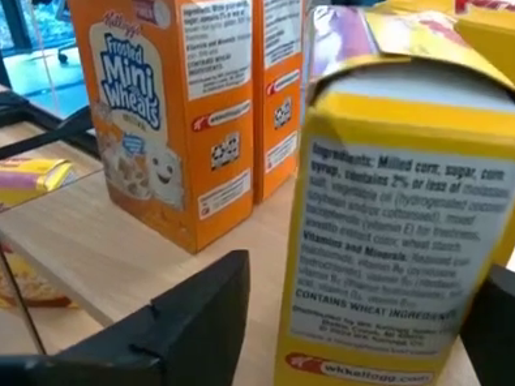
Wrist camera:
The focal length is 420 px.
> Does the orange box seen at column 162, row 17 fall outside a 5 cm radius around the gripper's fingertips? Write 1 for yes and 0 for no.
1
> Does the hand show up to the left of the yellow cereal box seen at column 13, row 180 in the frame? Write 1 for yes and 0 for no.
0
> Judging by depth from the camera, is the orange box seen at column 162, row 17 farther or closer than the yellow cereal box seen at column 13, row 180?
Closer.
